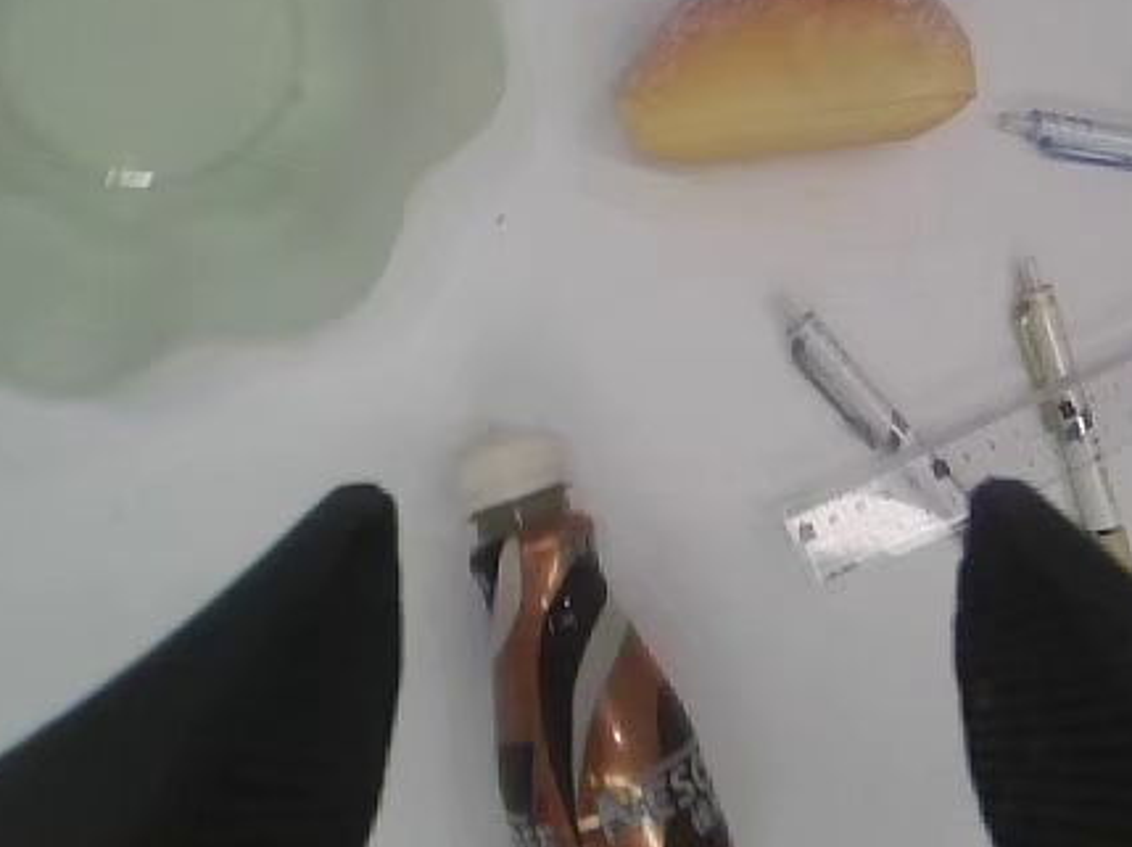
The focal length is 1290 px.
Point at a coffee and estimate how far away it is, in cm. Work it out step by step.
Pixel: (608, 755)
Edges: (493, 714), (656, 660)
Size in the image = sqrt((656 - 493)**2 + (714 - 660)**2) = 172 px
Real size ~ 4.7 cm
Distance from the camera = focal length * real size / size in the image = 1290 * 4.7 / 172 = 35.2 cm
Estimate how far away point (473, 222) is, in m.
0.420
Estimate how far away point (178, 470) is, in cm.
38.9
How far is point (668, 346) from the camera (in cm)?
42.5
